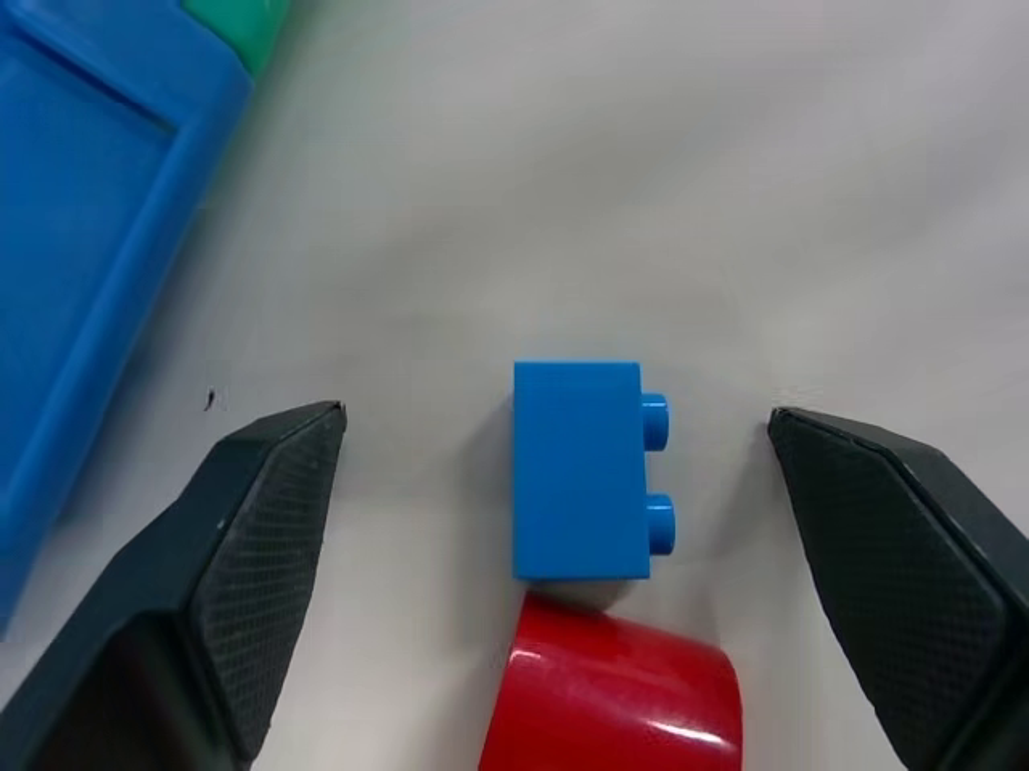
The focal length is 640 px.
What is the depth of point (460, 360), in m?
0.106
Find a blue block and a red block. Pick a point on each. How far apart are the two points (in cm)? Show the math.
Blue block: at (573, 471), depth ≈ 8.6 cm
Red block: at (619, 701), depth ≈ 8.1 cm
Difference across the image ≈ 3.0 cm
Depth difference = 8.6 - 8.1 = 0.5 cm
Total distance = √(difference across the image² + depth difference²) = √(3.0² + 0.5²) = 3.0 cm
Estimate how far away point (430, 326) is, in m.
0.107
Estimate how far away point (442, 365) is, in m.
0.106
